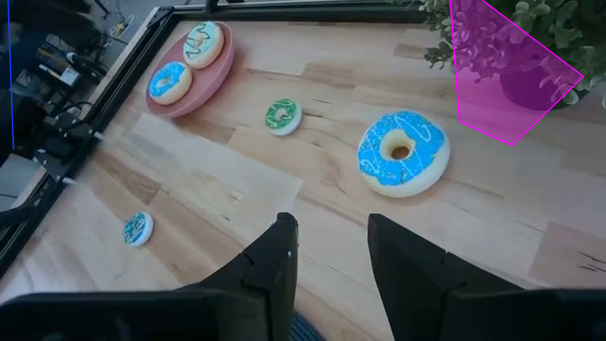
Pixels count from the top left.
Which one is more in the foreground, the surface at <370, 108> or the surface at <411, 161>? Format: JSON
{"value": "surface at <411, 161>"}

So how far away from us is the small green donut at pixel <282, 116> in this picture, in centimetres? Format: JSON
{"value_cm": 37.8}

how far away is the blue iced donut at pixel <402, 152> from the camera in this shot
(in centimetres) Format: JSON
{"value_cm": 28.8}

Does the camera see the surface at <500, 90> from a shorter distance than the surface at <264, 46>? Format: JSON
{"value": true}

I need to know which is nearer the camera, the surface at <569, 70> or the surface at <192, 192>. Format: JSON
{"value": "surface at <569, 70>"}

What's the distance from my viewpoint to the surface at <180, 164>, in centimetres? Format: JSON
{"value_cm": 46.4}

